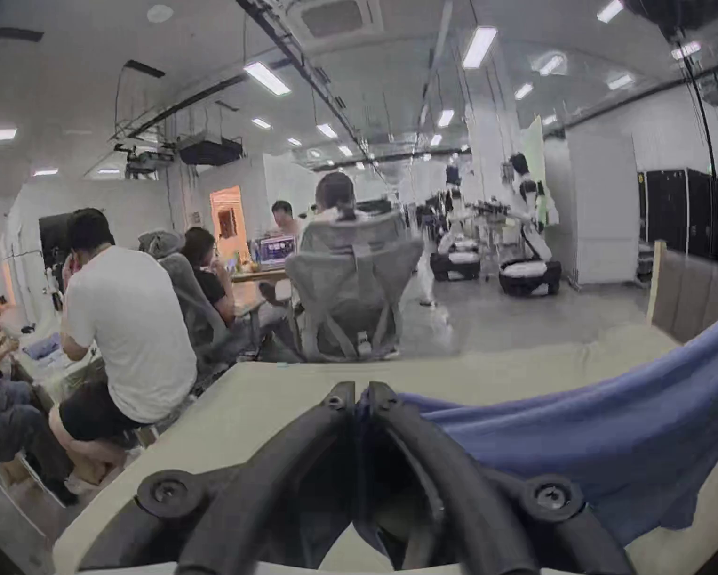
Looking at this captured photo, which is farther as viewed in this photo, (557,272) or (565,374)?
(557,272)

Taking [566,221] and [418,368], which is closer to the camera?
[418,368]

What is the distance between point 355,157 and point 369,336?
296.44 inches

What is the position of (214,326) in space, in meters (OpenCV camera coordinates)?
(-0.767, 0.213, 1.286)

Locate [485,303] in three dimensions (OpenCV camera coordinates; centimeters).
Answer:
(133.0, 17.5, 262.7)

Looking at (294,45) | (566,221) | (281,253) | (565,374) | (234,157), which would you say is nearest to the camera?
(565,374)

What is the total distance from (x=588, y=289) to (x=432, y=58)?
225.38 inches

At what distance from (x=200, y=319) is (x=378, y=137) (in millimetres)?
8010

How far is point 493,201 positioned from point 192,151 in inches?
251.93

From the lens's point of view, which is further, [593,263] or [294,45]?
[294,45]

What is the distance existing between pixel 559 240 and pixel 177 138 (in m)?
8.371

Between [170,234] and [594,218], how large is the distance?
12.157ft

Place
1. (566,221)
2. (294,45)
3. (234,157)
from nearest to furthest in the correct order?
(566,221) → (294,45) → (234,157)

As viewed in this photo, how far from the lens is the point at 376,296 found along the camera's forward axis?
996 millimetres

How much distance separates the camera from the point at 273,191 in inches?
257.05

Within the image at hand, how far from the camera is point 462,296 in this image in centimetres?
289.1

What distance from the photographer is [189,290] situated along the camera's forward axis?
1149 mm

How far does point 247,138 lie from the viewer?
22.292 feet

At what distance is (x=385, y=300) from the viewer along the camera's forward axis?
1.040 metres

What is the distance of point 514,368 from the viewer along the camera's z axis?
32.33 inches

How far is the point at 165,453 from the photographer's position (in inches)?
22.62

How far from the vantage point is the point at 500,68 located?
3.938 metres

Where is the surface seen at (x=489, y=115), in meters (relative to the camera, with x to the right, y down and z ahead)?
(2.785, -3.621, 4.458)
